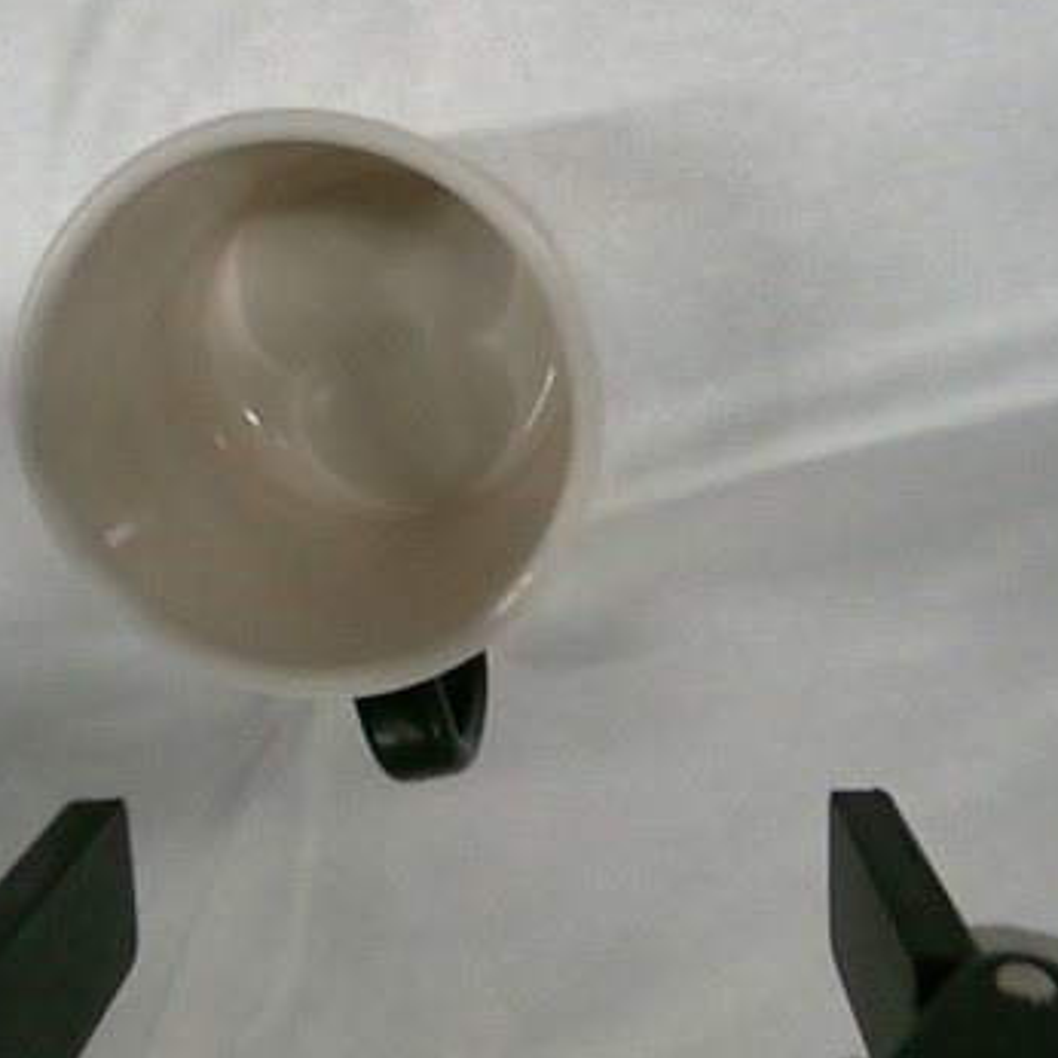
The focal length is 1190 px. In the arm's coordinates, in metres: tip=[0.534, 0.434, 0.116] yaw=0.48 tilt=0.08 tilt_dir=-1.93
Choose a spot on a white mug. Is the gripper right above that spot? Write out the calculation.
White mug: at (304, 399)
Going straight down, the gripper lands at: (536, 583)
Gap right in the picture ≈ -0.050 m
Gap up in the picture ≈ 0.040 m
Picture right, in the arm's axes = (cos(yaw), sin(yaw)) = (cos(0.48), sin(0.48)) = (0.887, 0.462)
Picture up, in the arm's axes = (-sin(yaw), cos(yaw)) = (-0.462, 0.887)
Move = gap right × picture right + gap up × picture up = -0.050 × (0.887, 0.462) + 0.040 × (-0.462, 0.887) = (-0.063, 0.012) m
Goal = tip + move = (0.534, 0.434) + (-0.063, 0.012) = (0.471, 0.446) m
Distance to move = √((-0.063)² + 0.012²) = 0.064 m
Lined up (within 0.02 m)? 0.064 ≥ 0.02, so no
